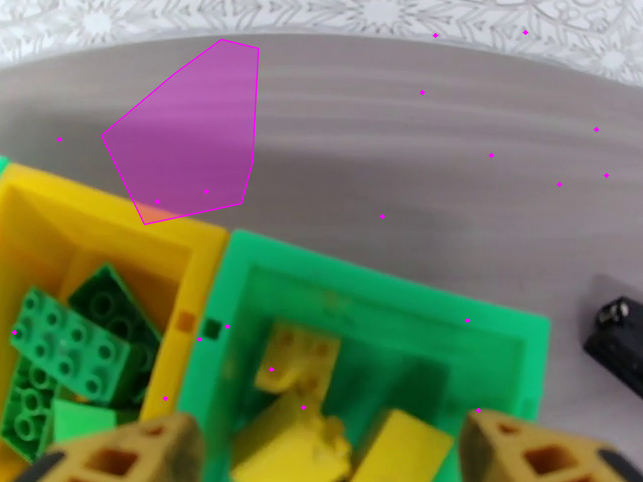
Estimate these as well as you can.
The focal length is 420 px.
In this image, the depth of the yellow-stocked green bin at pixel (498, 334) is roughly 13.5 centimeters.
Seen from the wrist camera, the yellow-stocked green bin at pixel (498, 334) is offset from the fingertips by 5.6 centimeters to the right.
